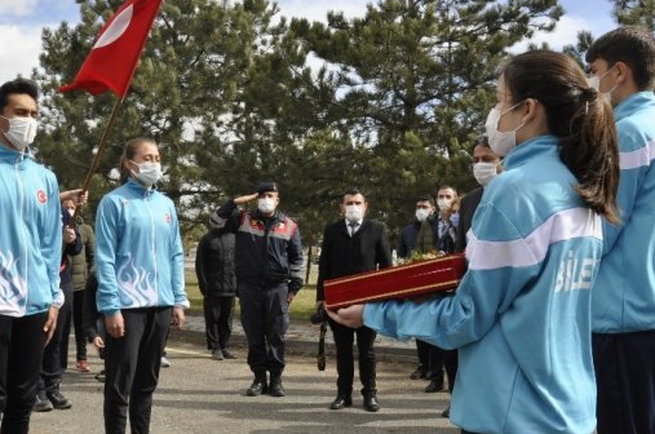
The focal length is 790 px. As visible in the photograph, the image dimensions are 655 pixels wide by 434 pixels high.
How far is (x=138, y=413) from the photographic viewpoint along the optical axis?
4.86 meters

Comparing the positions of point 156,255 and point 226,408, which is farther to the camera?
point 226,408

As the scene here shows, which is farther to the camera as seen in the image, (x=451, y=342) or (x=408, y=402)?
(x=408, y=402)

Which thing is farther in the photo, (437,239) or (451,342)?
(437,239)

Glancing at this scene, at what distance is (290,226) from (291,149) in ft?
31.0

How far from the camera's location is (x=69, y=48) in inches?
870

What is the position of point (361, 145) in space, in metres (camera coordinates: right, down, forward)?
(0.75, -1.60, 17.61)

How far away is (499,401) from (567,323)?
0.30 meters

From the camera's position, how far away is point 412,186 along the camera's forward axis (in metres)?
15.1

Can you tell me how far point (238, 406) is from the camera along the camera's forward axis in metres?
7.13

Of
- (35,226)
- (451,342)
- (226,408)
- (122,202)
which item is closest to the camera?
(451,342)

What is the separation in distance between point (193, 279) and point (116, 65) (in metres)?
32.7

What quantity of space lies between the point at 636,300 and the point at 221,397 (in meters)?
5.30

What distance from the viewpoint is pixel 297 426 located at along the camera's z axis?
6.28 metres

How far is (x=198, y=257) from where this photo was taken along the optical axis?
36.1 ft

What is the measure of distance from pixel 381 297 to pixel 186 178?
1847 cm

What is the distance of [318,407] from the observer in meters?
7.12

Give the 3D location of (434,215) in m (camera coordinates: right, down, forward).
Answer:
(1.21, -0.02, 8.93)

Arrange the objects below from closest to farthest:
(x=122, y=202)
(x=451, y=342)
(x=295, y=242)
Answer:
(x=451, y=342)
(x=122, y=202)
(x=295, y=242)

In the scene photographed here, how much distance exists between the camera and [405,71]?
16224 mm

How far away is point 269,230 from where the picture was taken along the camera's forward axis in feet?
26.9

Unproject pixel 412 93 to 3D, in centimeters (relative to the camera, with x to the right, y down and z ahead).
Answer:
(177, -257, 1645)

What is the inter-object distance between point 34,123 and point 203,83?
57.0 ft
